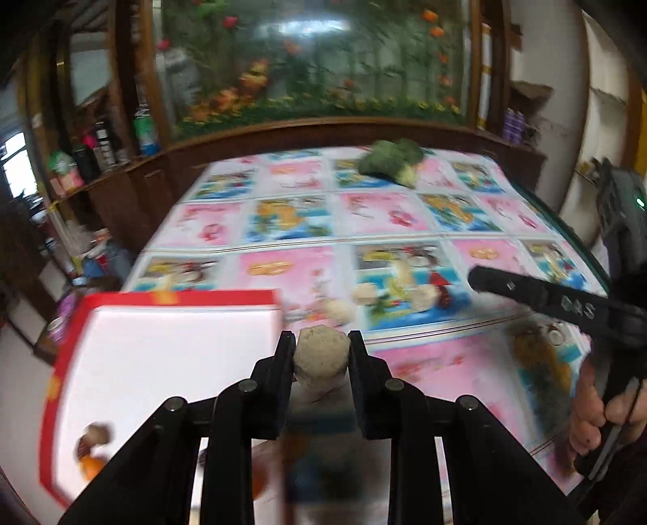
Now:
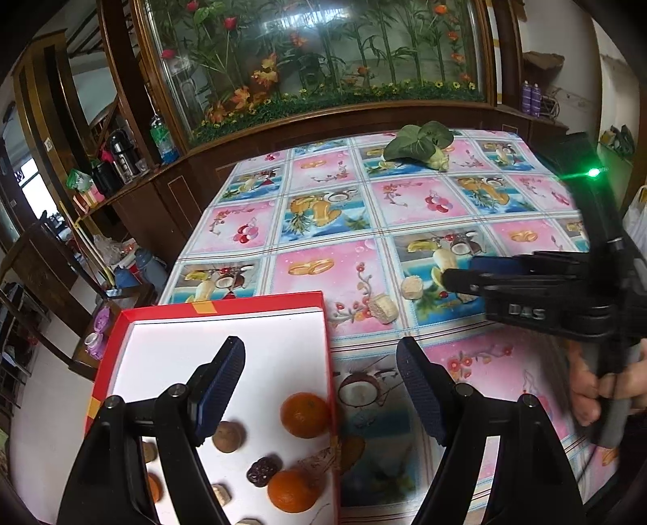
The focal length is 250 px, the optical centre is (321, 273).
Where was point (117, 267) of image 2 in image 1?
[87, 256]
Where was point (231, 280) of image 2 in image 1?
[193, 274]
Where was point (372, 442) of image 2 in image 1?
[317, 439]
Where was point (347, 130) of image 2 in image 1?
[326, 141]
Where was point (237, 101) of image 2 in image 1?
[222, 101]
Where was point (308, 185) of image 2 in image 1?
[278, 191]
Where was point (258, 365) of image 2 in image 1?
[209, 355]
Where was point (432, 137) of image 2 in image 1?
[404, 155]
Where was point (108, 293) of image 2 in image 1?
[75, 281]
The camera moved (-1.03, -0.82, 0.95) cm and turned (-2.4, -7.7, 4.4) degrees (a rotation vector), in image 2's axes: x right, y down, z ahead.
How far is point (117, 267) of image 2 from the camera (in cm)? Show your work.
In image 1: (87, 256)
Lens distortion: too large to triangulate
Depth by eye ≈ 126.6 cm
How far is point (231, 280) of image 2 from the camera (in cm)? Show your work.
In image 1: (193, 274)
Lens distortion: too large to triangulate
Depth by eye ≈ 29.9 cm
